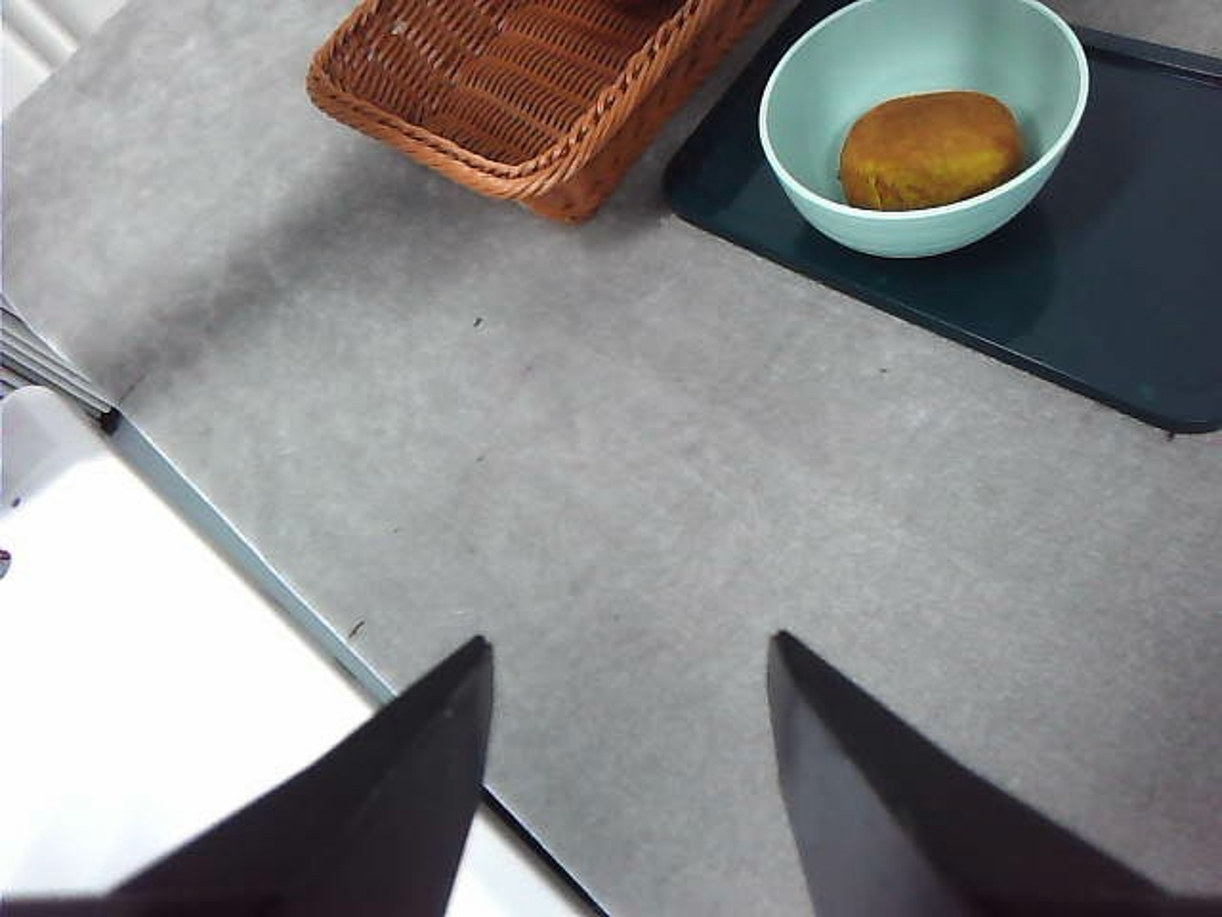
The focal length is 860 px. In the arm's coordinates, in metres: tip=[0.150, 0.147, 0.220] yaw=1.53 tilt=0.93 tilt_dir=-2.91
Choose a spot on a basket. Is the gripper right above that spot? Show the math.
Basket: at (531, 100)
Going straight down, the gripper lands at: (826, 825)
Offset right in the image ≈ -0.118 m
Offset up in the image ≈ 0.368 m
Image right, in the arm's axes = (cos(yaw), sin(yaw)) = (cos(1.53), sin(1.53)) = (0.041, 0.999)
Image up, in the arm's axes = (-sin(yaw), cos(yaw)) = (-0.999, 0.041)
Move = offset right × image right + offset up × image up = -0.118 × (0.041, 0.999) + 0.368 × (-0.999, 0.041) = (-0.372, -0.103) m
Goal = tip + move = (0.150, 0.147) + (-0.372, -0.103) = (-0.222, 0.044) m
Length of the move = √((-0.372)² + (-0.103)²) = 0.386 m
Lined up (within 0.02 m)? 0.386 ≥ 0.02, so no
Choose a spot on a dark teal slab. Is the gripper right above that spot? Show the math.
Dark teal slab: at (1093, 295)
Going straight down, the gripper lands at: (826, 825)
Offset right in the image ≈ 0.123 m
Offset up in the image ≈ 0.186 m
Image right, in the arm's axes = (cos(yaw), sin(yaw)) = (cos(1.53), sin(1.53)) = (0.041, 0.999)
Image up, in the arm's axes = (-sin(yaw), cos(yaw)) = (-0.999, 0.041)
Move = offset right × image right + offset up × image up = 0.123 × (0.041, 0.999) + 0.186 × (-0.999, 0.041) = (-0.181, 0.131) m
Goal = tip + move = (0.150, 0.147) + (-0.181, 0.131) = (-0.031, 0.278) m
Length of the move = √((-0.181)² + 0.131²) = 0.223 m
Lined up (within 0.02 m)? 0.223 ≥ 0.02, so no
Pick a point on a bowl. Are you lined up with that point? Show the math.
Bowl: at (875, 52)
Going straight down, the gripper lands at: (826, 825)
Offset right in the image ≈ 0.059 m
Offset up in the image ≈ 0.303 m
Image right, in the arm's axes = (cos(yaw), sin(yaw)) = (cos(1.53), sin(1.53)) = (0.041, 0.999)
Image up, in the arm's axes = (-sin(yaw), cos(yaw)) = (-0.999, 0.041)
Move = offset right × image right + offset up × image up = 0.059 × (0.041, 0.999) + 0.303 × (-0.999, 0.041) = (-0.300, 0.071) m
Goal = tip + move = (0.150, 0.147) + (-0.300, 0.071) = (-0.150, 0.218) m
Length of the move = √((-0.300)² + 0.071²) = 0.308 m
Lined up (within 0.02 m)? 0.308 ≥ 0.02, so no
